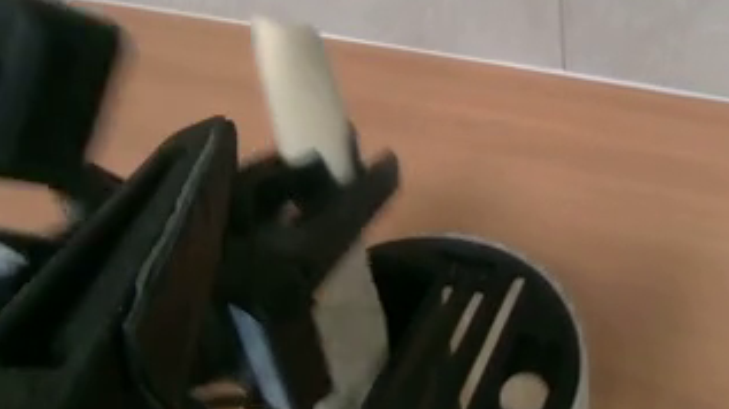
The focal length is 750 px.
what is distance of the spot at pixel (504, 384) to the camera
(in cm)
31.2 centimetres

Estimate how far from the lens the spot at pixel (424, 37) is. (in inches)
33.8 inches

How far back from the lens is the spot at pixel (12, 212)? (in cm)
80.1 centimetres

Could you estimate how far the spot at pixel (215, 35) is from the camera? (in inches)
40.6 inches

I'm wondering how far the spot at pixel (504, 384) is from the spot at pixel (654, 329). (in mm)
297 millimetres

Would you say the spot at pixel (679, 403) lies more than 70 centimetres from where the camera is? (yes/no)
No

